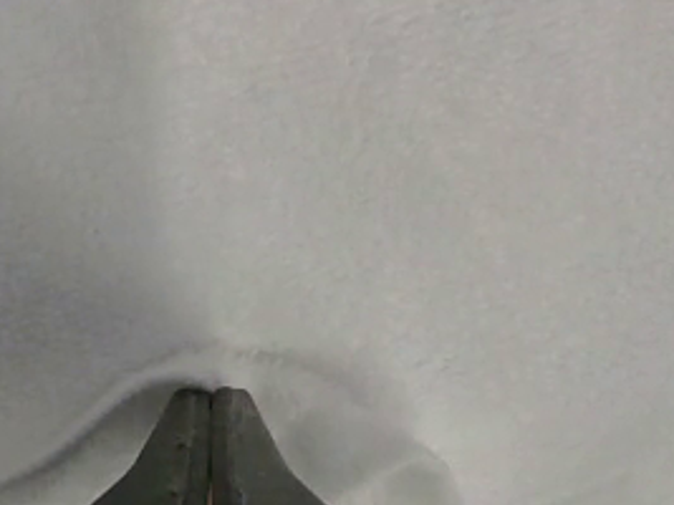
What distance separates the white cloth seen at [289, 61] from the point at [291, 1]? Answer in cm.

0.8 cm.

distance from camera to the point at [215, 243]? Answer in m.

0.139 m.

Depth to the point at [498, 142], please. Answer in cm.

15.7 cm.

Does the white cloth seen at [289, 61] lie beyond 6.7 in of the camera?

No.

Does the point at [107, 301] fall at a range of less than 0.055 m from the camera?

No.

